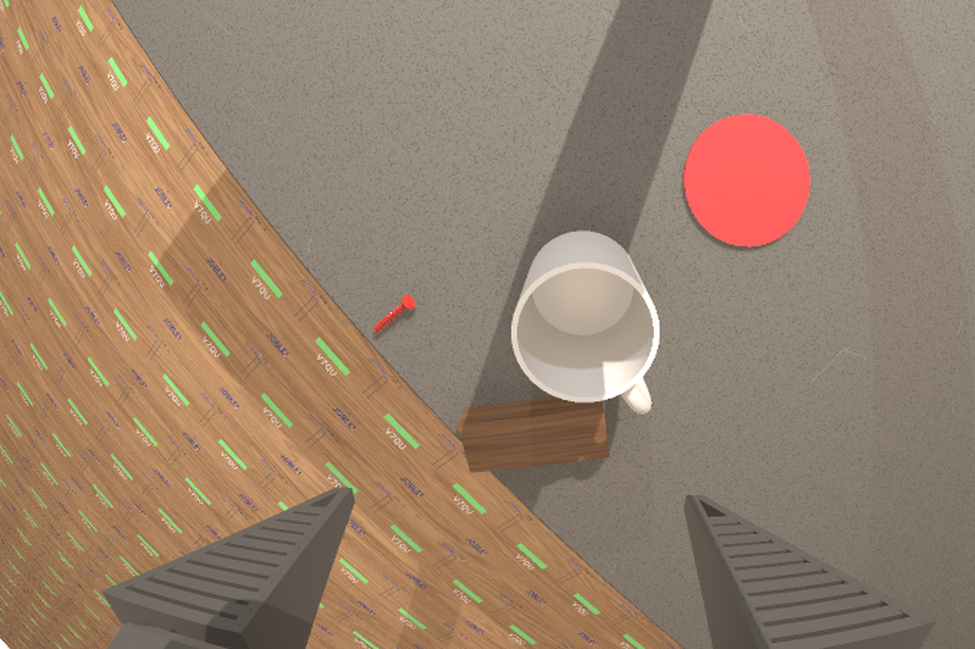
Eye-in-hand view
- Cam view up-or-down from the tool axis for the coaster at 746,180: Up.
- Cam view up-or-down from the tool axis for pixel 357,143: Up.
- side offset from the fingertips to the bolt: 98 mm left.
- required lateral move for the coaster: Right.
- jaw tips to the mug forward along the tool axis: 255 mm.
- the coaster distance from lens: 350 mm.
